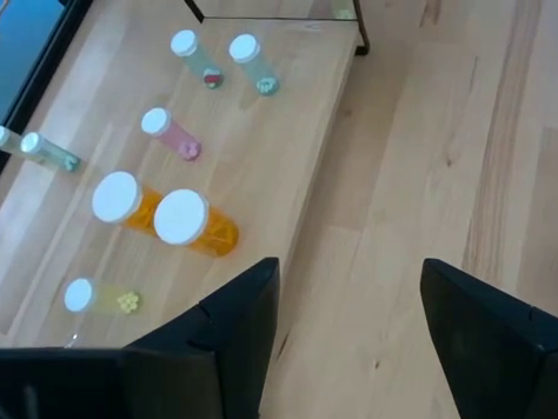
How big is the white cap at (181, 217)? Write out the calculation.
Real span ~ 4.4 cm
Edge pixels: (181, 190), (181, 244)
Span in pixels = 244 - 190 = 54 px
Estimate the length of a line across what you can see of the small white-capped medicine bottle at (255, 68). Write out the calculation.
Real span ~ 6.4 cm
Edge pixels: (238, 36), (269, 94)
Span in pixels = sqrt((269 - 238)**2 + (94 - 36)**2) = 66 px
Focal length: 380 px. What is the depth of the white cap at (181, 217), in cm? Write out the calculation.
Depth = focal length * real span / span in pixels = 380 * 4.4 / 54 = 31.0 cm
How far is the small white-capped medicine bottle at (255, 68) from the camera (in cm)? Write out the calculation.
Depth = focal length * real span / span in pixels = 380 * 6.4 / 66 = 36.8 cm
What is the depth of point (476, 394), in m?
0.078
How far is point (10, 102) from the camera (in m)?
0.546
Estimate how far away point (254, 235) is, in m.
0.351
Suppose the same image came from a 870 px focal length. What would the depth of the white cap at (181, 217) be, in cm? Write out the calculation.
Depth = focal length * real span / span in pixels = 870 * 4.4 / 54 = 70.9 cm
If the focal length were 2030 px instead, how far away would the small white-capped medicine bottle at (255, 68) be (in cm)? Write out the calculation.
Depth = focal length * real span / span in pixels = 2030 * 6.4 / 66 = 196.8 cm
